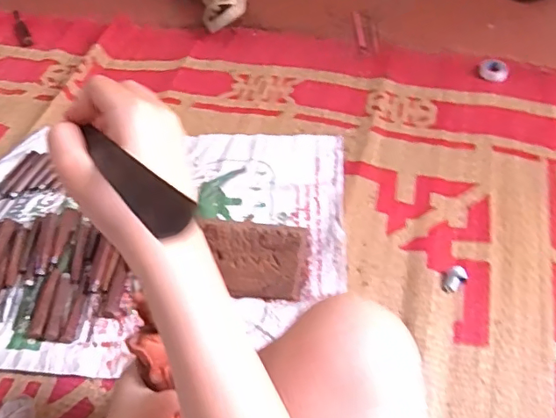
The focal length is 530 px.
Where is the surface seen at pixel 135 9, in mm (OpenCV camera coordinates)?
(-374, -524, 1378)

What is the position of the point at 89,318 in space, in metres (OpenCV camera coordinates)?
(-0.283, 0.163, 0.786)

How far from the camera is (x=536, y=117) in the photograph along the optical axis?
3.247 feet

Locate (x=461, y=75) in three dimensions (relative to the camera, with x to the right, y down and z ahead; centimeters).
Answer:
(37.8, -27.5, 108.3)

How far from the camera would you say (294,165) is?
3.125ft

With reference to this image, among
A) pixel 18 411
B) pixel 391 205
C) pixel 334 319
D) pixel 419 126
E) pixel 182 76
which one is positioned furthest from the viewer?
pixel 182 76

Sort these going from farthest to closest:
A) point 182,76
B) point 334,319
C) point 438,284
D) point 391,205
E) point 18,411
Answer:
point 182,76 > point 391,205 > point 438,284 > point 18,411 > point 334,319

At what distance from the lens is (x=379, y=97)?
3.480 ft

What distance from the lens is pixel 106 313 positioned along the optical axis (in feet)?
2.585

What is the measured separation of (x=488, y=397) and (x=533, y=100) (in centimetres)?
60.9

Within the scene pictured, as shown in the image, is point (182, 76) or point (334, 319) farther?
point (182, 76)

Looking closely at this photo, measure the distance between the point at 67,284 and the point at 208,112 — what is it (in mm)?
446

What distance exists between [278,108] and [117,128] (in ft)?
2.606

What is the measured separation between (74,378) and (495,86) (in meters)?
0.925

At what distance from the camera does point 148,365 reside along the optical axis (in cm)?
52.4

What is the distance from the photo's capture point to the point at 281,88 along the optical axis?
1.110m

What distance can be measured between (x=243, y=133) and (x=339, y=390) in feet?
2.463

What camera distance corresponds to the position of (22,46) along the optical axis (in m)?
1.273

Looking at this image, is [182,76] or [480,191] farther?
[182,76]

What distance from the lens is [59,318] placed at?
30.93 inches

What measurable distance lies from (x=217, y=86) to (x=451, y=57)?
0.505m

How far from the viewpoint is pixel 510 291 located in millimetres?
766
